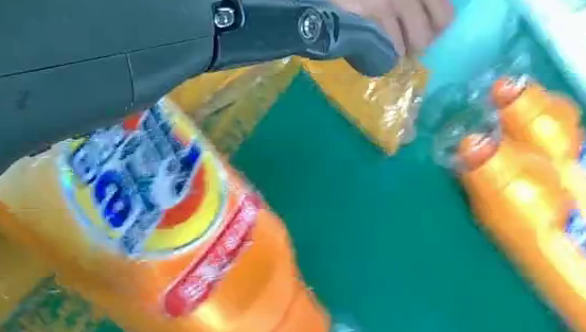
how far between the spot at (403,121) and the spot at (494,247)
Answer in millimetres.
about 143 millimeters
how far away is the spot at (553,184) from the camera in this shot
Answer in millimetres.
about 389 millimeters
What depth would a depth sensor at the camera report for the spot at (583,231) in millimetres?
about 388 millimeters
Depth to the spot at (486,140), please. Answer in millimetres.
about 392 millimeters
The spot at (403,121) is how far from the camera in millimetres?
about 385 millimeters
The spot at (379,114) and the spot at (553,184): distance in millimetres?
about 161 millimeters
